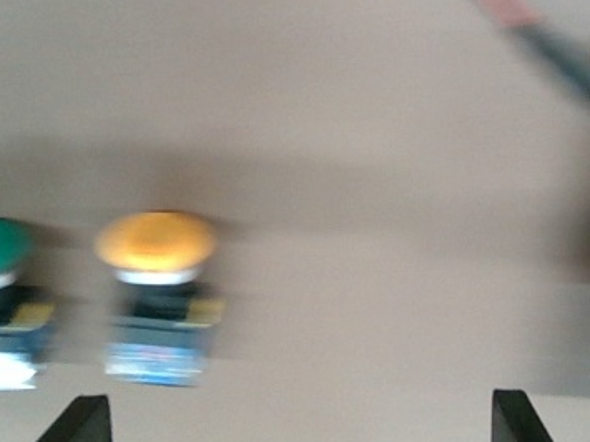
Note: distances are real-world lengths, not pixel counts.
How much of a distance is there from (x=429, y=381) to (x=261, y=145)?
0.155m

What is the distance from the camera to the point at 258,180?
0.945ft

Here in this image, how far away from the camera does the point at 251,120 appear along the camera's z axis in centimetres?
27.4

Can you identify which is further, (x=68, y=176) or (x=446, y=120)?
(x=68, y=176)

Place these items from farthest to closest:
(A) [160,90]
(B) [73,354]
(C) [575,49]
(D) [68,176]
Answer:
(B) [73,354] > (D) [68,176] > (A) [160,90] > (C) [575,49]

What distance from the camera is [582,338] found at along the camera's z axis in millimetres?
315

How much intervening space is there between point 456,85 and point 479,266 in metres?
0.091

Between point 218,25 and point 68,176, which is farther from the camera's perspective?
point 68,176

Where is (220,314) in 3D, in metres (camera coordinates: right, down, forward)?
(-0.036, 0.046, 0.328)

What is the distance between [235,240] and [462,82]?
0.126 m

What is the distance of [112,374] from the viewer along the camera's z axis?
0.353 metres

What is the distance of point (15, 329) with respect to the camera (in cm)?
30.7

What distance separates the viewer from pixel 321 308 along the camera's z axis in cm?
32.0

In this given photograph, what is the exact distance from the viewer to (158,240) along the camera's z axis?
282mm

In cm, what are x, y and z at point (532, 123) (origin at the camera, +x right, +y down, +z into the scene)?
(10.1, -4.1, 26.3)

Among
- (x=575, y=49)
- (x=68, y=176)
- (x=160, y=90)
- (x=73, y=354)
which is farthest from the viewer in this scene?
(x=73, y=354)

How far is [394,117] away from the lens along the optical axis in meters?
0.268

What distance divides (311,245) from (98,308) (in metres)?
0.113

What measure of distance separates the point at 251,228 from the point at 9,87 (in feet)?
0.392

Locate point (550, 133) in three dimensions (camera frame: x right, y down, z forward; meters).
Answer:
(0.109, -0.037, 0.265)

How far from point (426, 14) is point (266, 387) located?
0.209 metres

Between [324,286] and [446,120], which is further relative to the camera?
[324,286]

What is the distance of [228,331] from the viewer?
0.333 m
